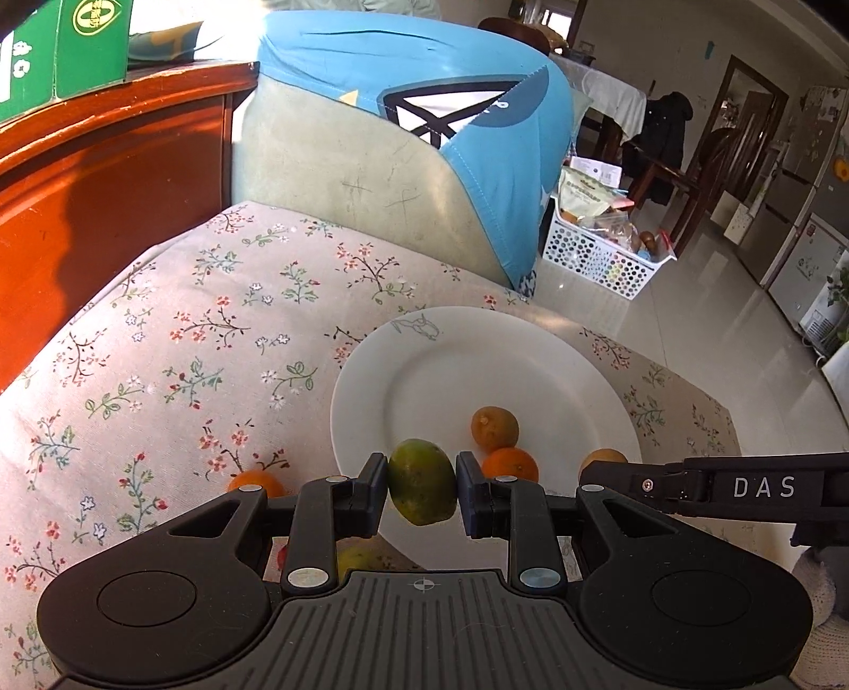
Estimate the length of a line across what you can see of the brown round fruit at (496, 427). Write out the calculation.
Physical size ≈ 2.7 cm
Edges: (472, 434), (517, 421)
Apparent size = √((517 − 472)² + (434 − 421)²) = 47 px
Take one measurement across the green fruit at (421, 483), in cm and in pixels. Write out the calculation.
Physical size ≈ 3.1 cm
Edges: (414, 439), (429, 524)
Apparent size = √((429 − 414)² + (524 − 439)²) = 86 px
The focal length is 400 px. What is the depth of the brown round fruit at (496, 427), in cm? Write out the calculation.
Distance = focal length × physical size ÷ apparent size = 400 × 2.7 ÷ 47 = 23.0 cm
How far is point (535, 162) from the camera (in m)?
0.280
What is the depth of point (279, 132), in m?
0.324
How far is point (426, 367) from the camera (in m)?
0.265
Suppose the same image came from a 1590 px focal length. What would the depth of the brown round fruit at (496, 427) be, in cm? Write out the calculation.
Distance = focal length × physical size ÷ apparent size = 1590 × 2.7 ÷ 47 = 91.3 cm
